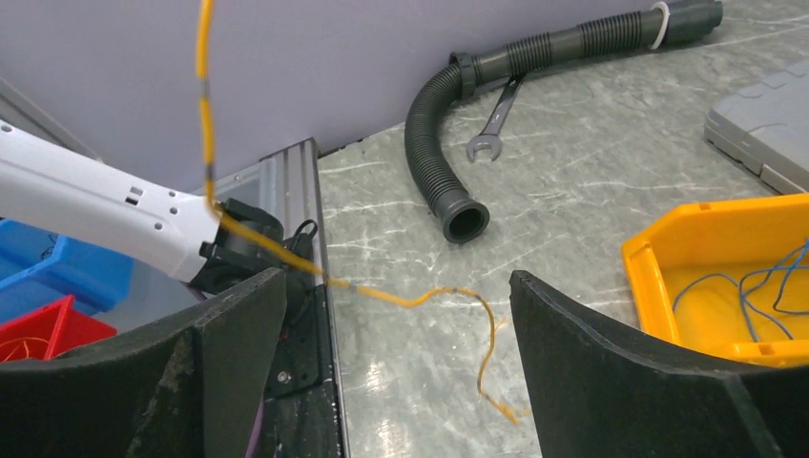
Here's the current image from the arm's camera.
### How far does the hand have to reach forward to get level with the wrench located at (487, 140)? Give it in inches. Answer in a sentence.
The axial distance from the jaws to the wrench located at (487, 140) is 13.9in.

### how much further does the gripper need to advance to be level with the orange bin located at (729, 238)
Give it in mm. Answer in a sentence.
The approach depth from the fingertips to the orange bin located at (729, 238) is about 128mm.

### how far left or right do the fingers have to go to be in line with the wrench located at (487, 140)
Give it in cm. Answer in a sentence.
I need to move sideways to line up with the wrench located at (487, 140), and the move is 10.2cm right.

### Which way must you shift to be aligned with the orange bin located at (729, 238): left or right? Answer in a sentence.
In this image, the orange bin located at (729, 238) sits on the gripper's right.

